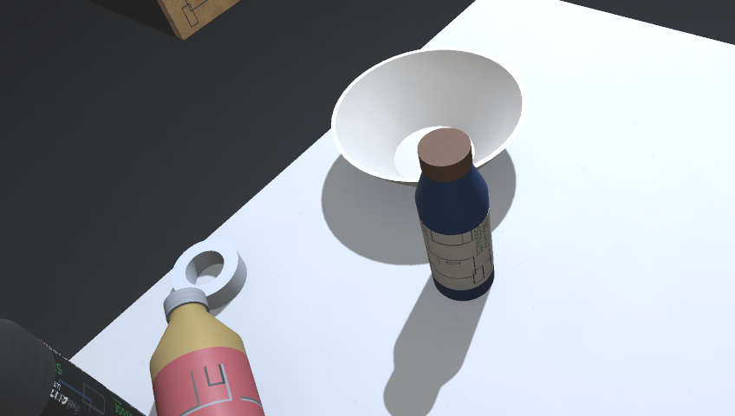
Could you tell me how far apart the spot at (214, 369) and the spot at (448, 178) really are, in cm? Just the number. 18.1
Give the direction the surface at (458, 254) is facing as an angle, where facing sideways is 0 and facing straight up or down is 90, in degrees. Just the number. 0
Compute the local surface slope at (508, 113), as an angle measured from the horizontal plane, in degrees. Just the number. 54
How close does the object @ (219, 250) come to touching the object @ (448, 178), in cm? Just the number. 14.9
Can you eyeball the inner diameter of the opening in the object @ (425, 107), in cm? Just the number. 14.8
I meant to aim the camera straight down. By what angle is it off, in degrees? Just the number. 41
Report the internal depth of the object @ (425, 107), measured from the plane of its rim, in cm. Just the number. 5.3
